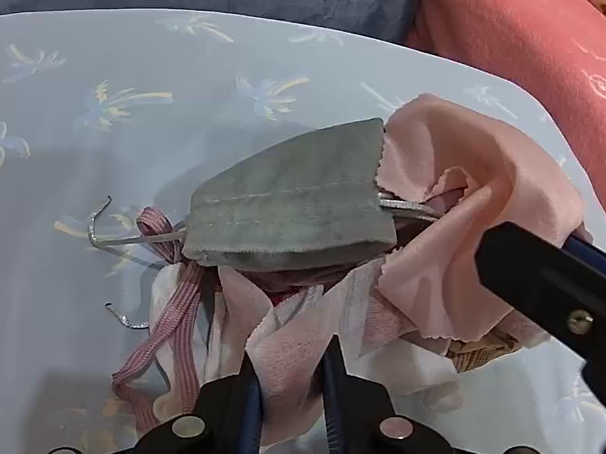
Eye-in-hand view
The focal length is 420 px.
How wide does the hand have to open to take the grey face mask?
Around 2.6 inches.

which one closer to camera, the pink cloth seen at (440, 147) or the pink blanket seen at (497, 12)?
The pink cloth.

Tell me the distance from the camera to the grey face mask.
Around 5.5 inches.

